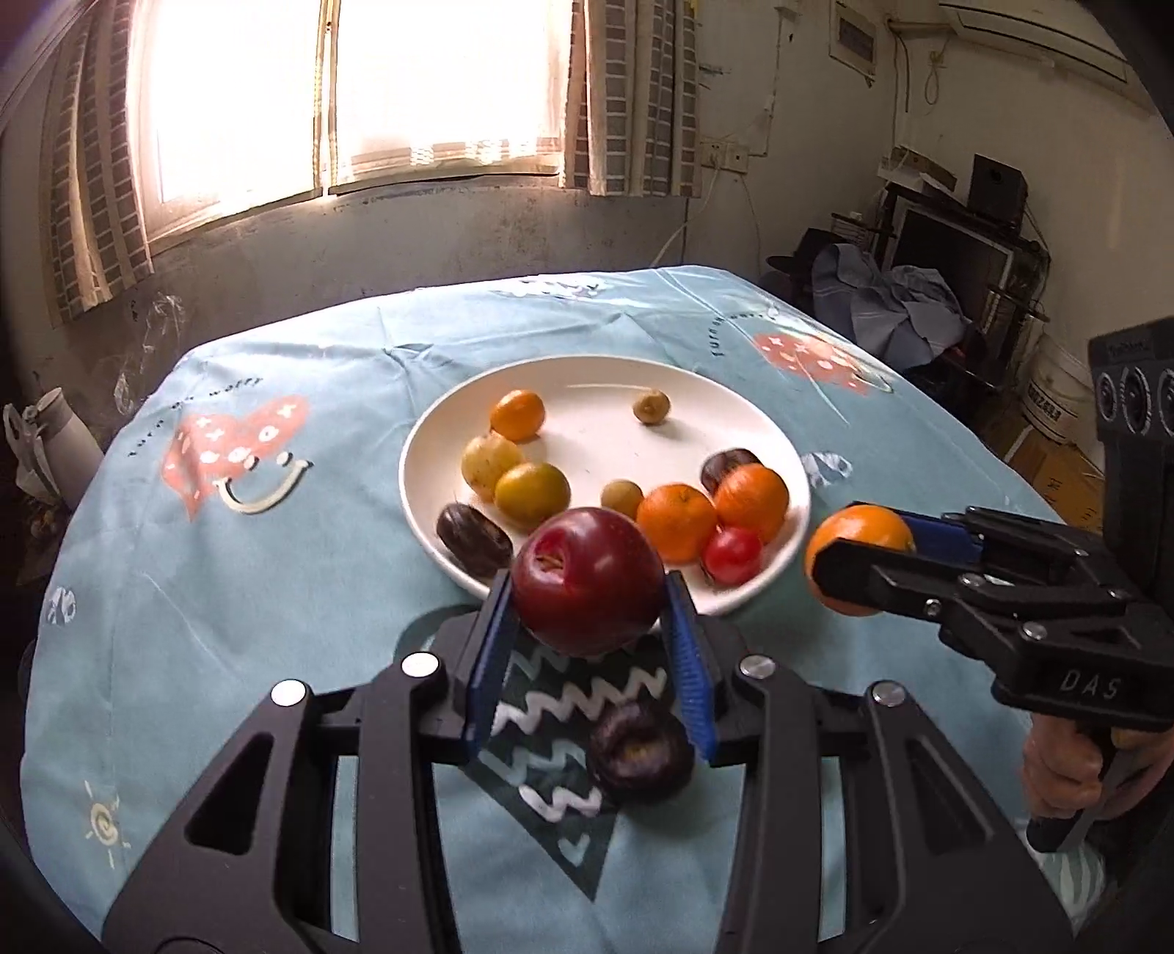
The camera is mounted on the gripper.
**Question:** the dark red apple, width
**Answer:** 3.7 centimetres

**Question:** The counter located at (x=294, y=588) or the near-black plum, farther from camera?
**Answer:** the counter

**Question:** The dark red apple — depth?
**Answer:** 9.9 centimetres

